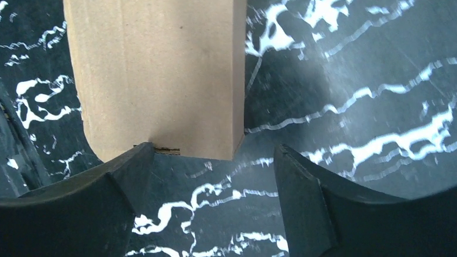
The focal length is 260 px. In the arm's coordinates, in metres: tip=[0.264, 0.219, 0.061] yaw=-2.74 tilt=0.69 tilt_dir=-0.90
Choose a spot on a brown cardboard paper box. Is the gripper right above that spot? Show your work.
Brown cardboard paper box: pixel (156, 24)
Spot straight below the gripper: (212, 148)
Error right in the image ≈ -0.024 m
Error up in the image ≈ 0.068 m
Image right, in the arm's axes = (cos(yaw), sin(yaw)) = (cos(-2.74), sin(-2.74)) = (-0.920, -0.391)
Image up, in the arm's axes = (-sin(yaw), cos(yaw)) = (0.391, -0.920)
Move = error right * image right + error up * image up = -0.024 * (-0.920, -0.391) + 0.068 * (0.391, -0.920) = (0.049, -0.053) m
Target = tip + move = (0.264, 0.219) + (0.049, -0.053) = (0.313, 0.166) m
Distance to move = sqrt(0.049^2 + (-0.053)^2) = 0.072 m
Lined up (within 0.02 m)? 0.072 >= 0.02, so no
